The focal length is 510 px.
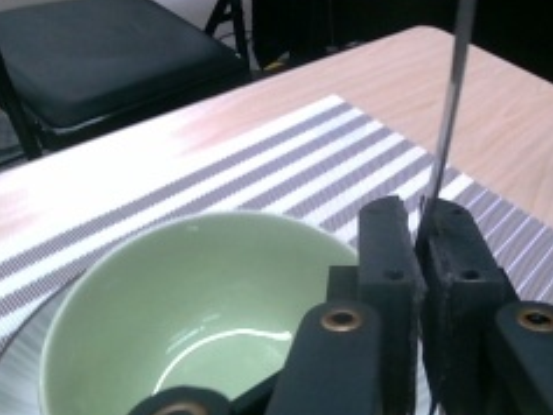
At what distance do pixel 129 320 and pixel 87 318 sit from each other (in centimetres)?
2.2

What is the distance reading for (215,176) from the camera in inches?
13.99

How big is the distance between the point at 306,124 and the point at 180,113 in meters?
0.10

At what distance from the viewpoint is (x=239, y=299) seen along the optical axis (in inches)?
9.51

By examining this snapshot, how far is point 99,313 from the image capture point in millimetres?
201

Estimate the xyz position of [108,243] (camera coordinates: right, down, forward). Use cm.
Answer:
(-9.4, 2.1, 30.8)

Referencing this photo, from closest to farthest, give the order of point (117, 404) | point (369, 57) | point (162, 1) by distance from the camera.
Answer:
point (117, 404) < point (369, 57) < point (162, 1)

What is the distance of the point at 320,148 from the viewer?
0.39 meters

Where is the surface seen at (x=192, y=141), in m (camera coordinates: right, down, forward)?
(-0.059, -0.048, 0.383)

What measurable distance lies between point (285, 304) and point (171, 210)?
12.1 cm

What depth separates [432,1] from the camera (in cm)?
123.0

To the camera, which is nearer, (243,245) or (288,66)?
(243,245)

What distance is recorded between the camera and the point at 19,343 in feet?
0.75

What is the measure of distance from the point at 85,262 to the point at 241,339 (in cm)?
10.9

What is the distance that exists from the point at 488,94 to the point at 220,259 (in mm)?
355

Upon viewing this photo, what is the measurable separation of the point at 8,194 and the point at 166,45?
68.9 cm

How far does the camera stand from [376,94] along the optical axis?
451mm

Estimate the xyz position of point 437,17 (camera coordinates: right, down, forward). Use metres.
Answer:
(0.408, -0.485, 1.236)

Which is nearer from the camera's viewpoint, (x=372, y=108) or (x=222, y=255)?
(x=222, y=255)

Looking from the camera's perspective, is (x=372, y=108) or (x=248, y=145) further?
(x=372, y=108)

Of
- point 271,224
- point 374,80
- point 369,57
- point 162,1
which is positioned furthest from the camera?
point 162,1

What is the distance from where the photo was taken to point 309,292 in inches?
9.07

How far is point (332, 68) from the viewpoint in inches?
18.93
